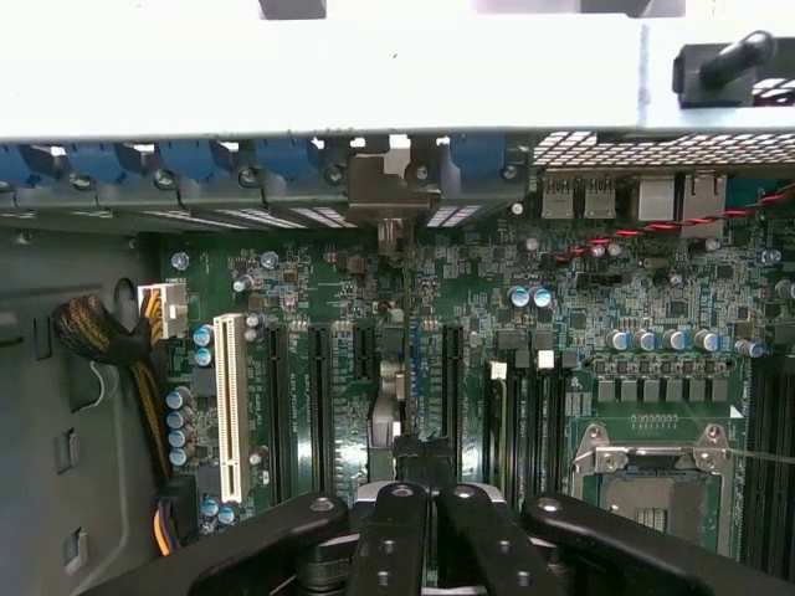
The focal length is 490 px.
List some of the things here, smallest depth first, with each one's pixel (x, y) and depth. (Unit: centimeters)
- black cable bundle: [82, 324]; 16.0 cm
- red black twisted wire: [785, 193]; 20.9 cm
- green motherboard: [614, 380]; 22.6 cm

